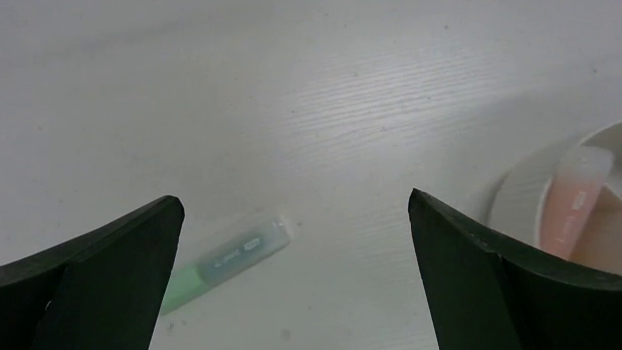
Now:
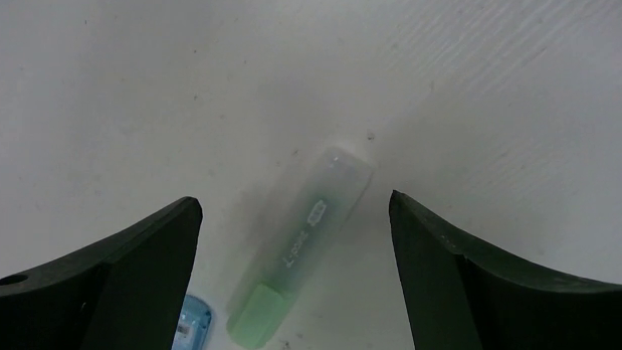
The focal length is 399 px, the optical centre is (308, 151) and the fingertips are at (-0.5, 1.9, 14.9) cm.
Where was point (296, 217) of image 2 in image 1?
[238, 240]
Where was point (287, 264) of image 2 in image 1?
[216, 264]
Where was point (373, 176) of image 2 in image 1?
[289, 243]
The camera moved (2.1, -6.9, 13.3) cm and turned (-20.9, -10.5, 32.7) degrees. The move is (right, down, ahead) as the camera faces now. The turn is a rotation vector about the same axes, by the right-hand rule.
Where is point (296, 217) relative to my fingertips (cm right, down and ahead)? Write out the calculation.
In image 1: (238, 240)
Lens distortion: small
With the camera's turn undone = (238, 240) rotated by (20.9, 10.5, -32.7) degrees = (326, 102)
Shift in y = 102 − 217 = -115 px
Pixels from centre = 102 − 151 = -49 px
Depth = (focal length × move down − pixels from centre × move ahead) / shift = (399 × (-6.9) − (-49) × 13.3) / (-115) = (-2753.1 − (-651.7)) / (-115) = -2101.4 / (-115) = 18.3 cm
Right of the camera = (x − centre x) × depth / focal length = (296 − 308) × 18.3 / 399 = -0.6 cm
Down from the camera = (y − centre y) × depth / focal length = (217 − 151) × 18.3 / 399 = 3.0 cm
From the fingertips = (right, down, depth) − fingertips = (-0.6, 3.0, 18.3) − (-0.5, 1.9, 14.9) = (-0.1, 1.1, 3.4) cm
Is that point where the fingertips would close? no
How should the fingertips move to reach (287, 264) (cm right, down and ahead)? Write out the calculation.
In image 1: (216, 264)
Lens distortion: small
With the camera's turn undone = (216, 264) rotated by (20.9, 10.5, -32.7) degrees = (321, 132)
Shift in y = 132 − 264 = -132 px
Pixels from centre = 132 − 151 = -19 px
Depth = (focal length × move down − pixels from centre × move ahead) / shift = (399 × (-6.9) − (-19) × 13.3) / (-132) = (-2753.1 − (-252.7)) / (-132) = -2500.4 / (-132) = 18.9 cm
Right of the camera = (x − centre x) × depth / focal length = (287 − 308) × 18.9 / 399 = -1.0 cm
Down from the camera = (y − centre y) × depth / focal length = (264 − 151) × 18.9 / 399 = 5.4 cm
From the fingertips = (right, down, depth) − fingertips = (-1.0, 5.4, 18.9) − (-0.5, 1.9, 14.9) = (-0.5, 3.5, 4.0) cm
Is that point where the fingertips would close? no
